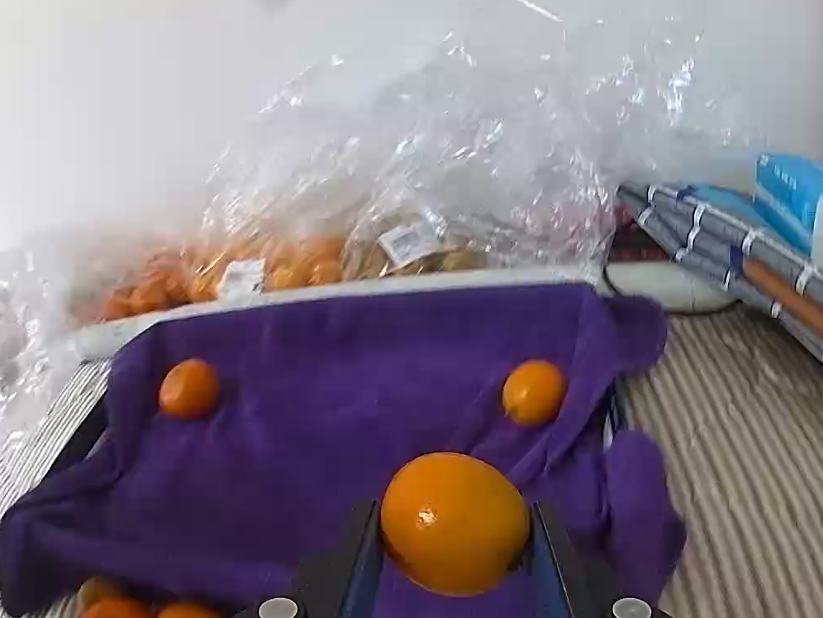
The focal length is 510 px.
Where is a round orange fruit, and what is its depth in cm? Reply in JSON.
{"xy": [451, 517], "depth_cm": 10.3}
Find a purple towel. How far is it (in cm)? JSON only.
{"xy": [336, 390], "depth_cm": 30.1}
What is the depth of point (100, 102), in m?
0.389
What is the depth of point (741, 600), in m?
0.171
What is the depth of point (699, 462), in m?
0.232
